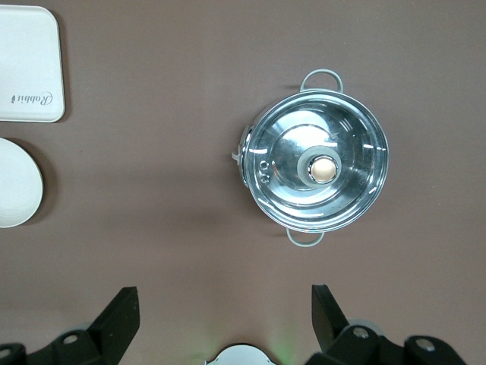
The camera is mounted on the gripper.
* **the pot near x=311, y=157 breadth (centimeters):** 24.4
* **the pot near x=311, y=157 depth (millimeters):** 455
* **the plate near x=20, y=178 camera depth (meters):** 0.635
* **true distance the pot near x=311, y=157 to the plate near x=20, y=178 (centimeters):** 62.0
